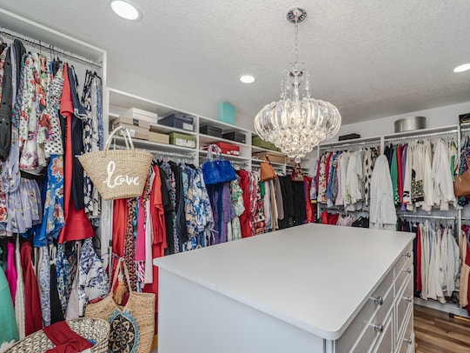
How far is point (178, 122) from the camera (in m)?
2.191
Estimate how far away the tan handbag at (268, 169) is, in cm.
288.1
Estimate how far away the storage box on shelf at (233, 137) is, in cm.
277.5
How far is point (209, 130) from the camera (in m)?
2.515
